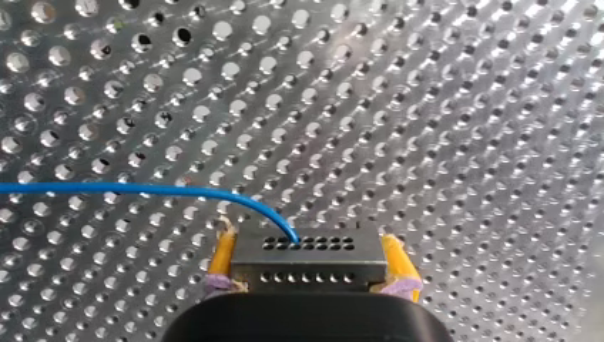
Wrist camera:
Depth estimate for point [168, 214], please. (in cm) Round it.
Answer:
Approximately 24cm.
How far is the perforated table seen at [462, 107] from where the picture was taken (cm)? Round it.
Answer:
Roughly 24cm from the viewpoint.
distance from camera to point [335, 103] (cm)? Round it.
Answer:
23cm or so.
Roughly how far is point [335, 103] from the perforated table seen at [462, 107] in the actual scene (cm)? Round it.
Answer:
7cm
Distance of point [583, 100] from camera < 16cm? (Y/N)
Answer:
N
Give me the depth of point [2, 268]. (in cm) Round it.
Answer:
Looks like 25cm.
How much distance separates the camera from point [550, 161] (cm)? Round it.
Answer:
Roughly 26cm from the viewpoint.
